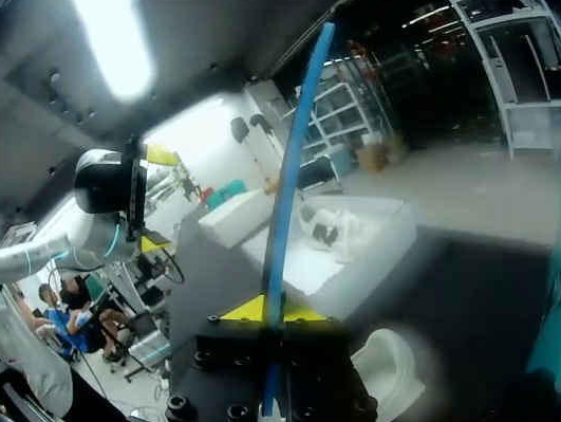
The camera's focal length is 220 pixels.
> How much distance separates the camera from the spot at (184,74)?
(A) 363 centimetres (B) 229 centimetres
(A) 363 centimetres
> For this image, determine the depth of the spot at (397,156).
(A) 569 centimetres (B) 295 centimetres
(B) 295 centimetres
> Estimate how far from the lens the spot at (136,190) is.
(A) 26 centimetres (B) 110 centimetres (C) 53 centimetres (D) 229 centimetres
(A) 26 centimetres
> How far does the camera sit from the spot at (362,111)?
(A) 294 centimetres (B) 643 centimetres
(A) 294 centimetres
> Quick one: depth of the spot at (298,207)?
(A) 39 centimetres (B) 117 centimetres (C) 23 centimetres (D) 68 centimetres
(D) 68 centimetres
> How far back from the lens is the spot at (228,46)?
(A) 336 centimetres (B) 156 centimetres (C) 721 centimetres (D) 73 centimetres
(A) 336 centimetres
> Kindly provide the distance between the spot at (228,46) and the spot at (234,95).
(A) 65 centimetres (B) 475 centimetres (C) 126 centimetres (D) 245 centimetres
(C) 126 centimetres
